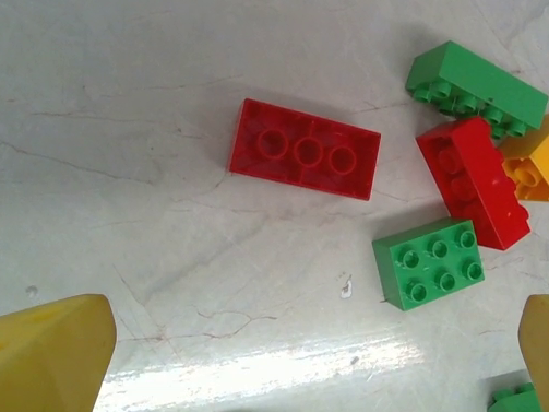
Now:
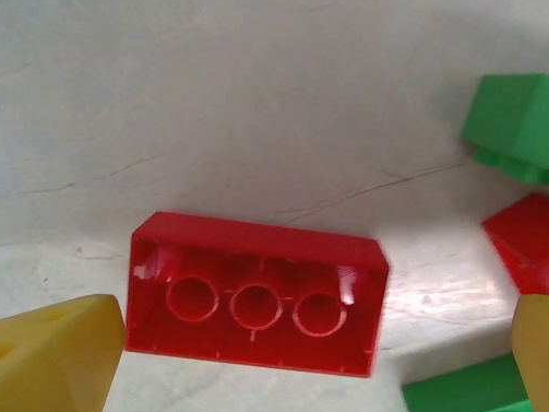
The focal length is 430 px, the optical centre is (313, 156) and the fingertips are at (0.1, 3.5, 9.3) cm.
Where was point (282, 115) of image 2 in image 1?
[313, 62]
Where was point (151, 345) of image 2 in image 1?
[245, 170]
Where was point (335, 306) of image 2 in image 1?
[351, 156]
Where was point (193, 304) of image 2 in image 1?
[271, 149]
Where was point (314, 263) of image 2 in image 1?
[341, 131]
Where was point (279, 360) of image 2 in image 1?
[320, 185]
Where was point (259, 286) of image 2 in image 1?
[311, 139]
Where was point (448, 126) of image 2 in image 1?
[398, 82]
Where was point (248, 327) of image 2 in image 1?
[303, 164]
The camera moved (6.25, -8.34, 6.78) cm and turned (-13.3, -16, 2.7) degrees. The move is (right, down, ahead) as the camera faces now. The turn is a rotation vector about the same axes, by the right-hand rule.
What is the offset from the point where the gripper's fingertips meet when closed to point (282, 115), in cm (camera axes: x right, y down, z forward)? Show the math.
Match in image 1: (313, 62)
Lens distortion: small
Corrected for the turn = (313, 62) rotated by (13.3, 16, -2.7) degrees = (435, -60)
Shift in y = -60 - 115 = -175 px
Pixels from centre = -60 - 156 = -216 px
Depth = (focal length × move down - pixels from centre × move ahead) / shift = (430 × (-8.34) - (-216) × 6.78) / (-175) = (-3586.2 - (-1464.48)) / (-175) = -2121.72 / (-175) = 12.1 cm
Right of the camera = (x - centre x) × depth / focal length = (282 - 313) × 12.1 / 430 = -0.9 cm
Down from the camera = (y - centre y) × depth / focal length = (115 - 156) × 12.1 / 430 = -1.2 cm
From the fingertips = (right, down, depth) - fingertips = (-0.9, -1.2, 12.1) - (0.1, 3.5, 9.3) = (-1.0, -4.7, 2.8) cm
Between the fingers? no
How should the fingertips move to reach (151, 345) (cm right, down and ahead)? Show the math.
Match in image 1: (245, 170)
Lens distortion: small
Corrected for the turn = (245, 170) rotated by (13.3, 16, -2.7) degrees = (365, 69)
Shift in y = 69 - 345 = -276 px
Pixels from centre = 69 - 156 = -87 px
Depth = (focal length × move down - pixels from centre × move ahead) / shift = (430 × (-8.34) - (-87) × 6.78) / (-276) = (-3586.2 - (-589.86)) / (-276) = -2996.34 / (-276) = 10.9 cm
Right of the camera = (x - centre x) × depth / focal length = (151 - 313) × 10.9 / 430 = -4.1 cm
Down from the camera = (y - centre y) × depth / focal length = (345 - 156) × 10.9 / 430 = 4.8 cm
From the fingertips = (right, down, depth) - fingertips = (-4.1, 4.8, 10.9) - (0.1, 3.5, 9.3) = (-4.2, 1.3, 1.6) cm
Between the fingers? no
